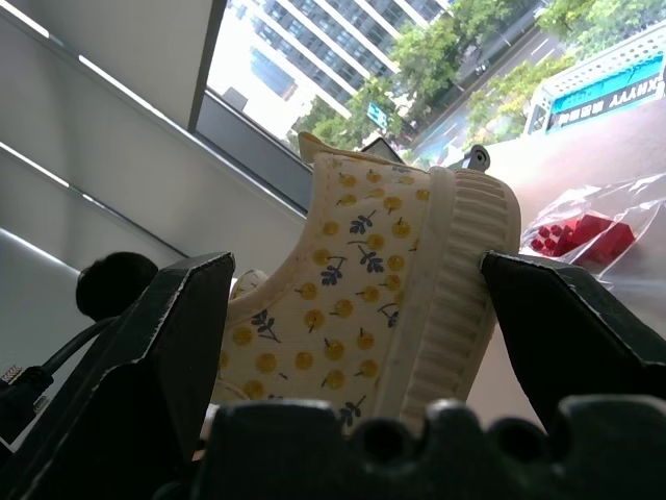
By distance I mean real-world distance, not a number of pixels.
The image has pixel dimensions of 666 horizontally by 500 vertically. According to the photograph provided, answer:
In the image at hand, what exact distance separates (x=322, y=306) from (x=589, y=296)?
0.206 feet

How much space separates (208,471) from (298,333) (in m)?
0.07

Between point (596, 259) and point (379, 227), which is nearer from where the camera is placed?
point (379, 227)

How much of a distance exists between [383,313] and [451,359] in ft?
0.07

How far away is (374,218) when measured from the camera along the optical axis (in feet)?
0.38

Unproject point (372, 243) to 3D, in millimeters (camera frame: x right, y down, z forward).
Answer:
(12, -2, 115)

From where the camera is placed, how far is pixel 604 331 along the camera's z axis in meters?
0.06

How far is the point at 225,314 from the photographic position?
9.3cm

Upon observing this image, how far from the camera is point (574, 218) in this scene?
0.40m

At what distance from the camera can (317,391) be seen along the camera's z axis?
10.6cm

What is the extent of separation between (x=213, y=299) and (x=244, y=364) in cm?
3.1

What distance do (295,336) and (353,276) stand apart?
0.02m

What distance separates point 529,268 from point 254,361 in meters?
0.07

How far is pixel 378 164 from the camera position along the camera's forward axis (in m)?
0.13

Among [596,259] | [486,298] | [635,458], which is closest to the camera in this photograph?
[635,458]

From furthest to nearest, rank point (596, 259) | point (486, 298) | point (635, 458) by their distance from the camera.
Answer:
point (596, 259)
point (486, 298)
point (635, 458)

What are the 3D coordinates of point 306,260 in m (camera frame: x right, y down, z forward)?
(-0.006, 0.003, 0.115)

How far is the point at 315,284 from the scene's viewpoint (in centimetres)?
11.4

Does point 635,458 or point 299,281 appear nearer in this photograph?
point 635,458

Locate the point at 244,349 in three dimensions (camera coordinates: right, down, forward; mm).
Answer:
(-22, 26, 109)

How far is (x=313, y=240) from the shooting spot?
116mm

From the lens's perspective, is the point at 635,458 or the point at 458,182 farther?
the point at 458,182

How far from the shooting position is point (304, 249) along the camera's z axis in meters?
0.12
